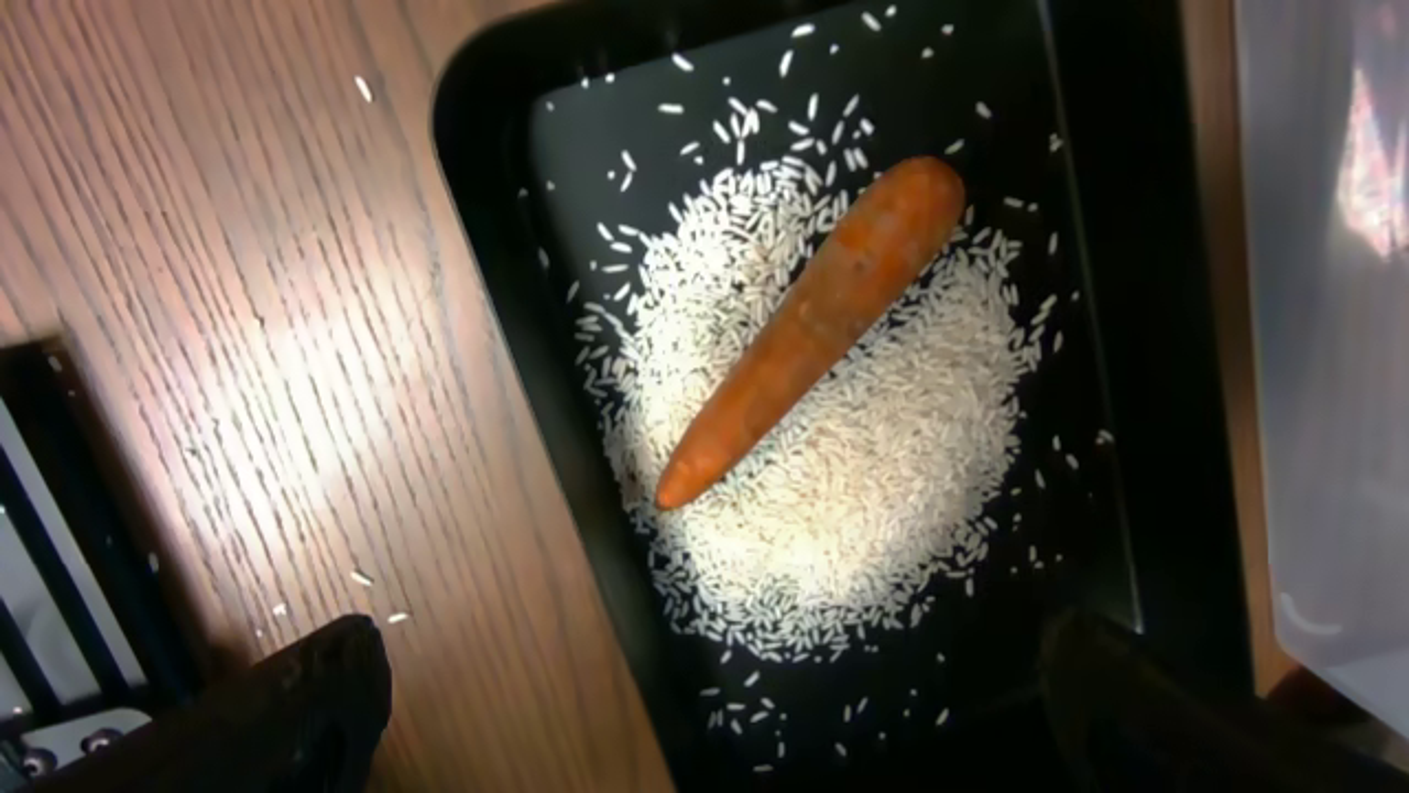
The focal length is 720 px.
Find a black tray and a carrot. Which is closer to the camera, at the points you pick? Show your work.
Black tray: at (1132, 516), depth: about 25.3 cm
Carrot: at (888, 239), depth: about 19.4 cm
Depths: 19.4 < 25.3
Answer: carrot
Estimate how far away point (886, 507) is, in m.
0.24
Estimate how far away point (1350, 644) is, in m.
0.27
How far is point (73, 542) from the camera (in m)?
0.20
